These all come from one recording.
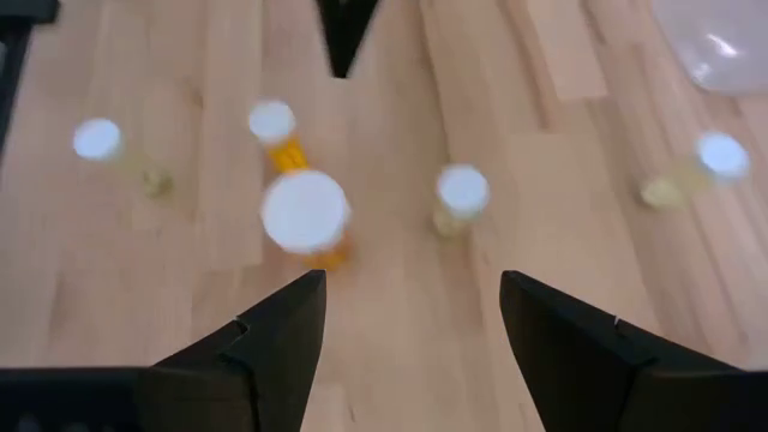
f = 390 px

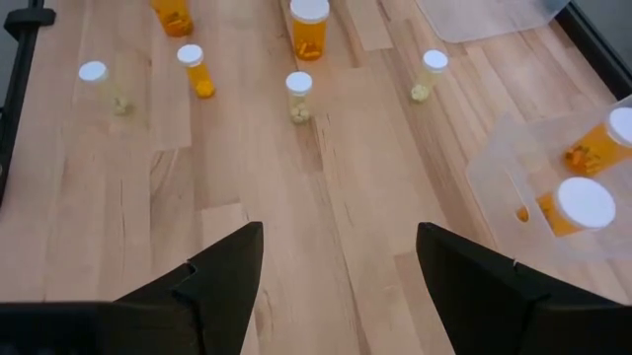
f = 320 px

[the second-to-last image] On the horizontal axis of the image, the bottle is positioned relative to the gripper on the right.
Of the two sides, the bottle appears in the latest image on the left.
